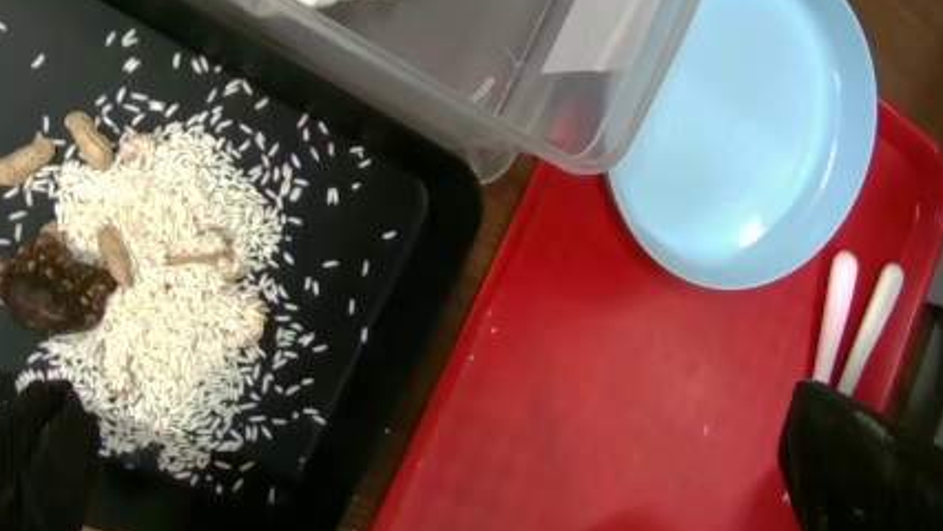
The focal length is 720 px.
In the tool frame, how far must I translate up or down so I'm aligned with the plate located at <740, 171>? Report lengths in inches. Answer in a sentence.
The up/down move of the end effector in its own frame that lines it up with the plate located at <740, 171> is 4.6 inches down.

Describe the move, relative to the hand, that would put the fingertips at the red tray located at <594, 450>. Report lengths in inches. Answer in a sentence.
Move 3.3 inches right, 9.3 inches down and 8.2 inches forward.

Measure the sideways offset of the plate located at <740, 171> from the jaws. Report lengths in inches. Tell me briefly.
Estimate: 6.9 inches right.

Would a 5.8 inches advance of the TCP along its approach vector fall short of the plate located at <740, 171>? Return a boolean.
true

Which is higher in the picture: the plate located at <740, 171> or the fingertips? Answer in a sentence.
The plate located at <740, 171> is higher in the picture.

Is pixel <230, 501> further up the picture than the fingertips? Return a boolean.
False.

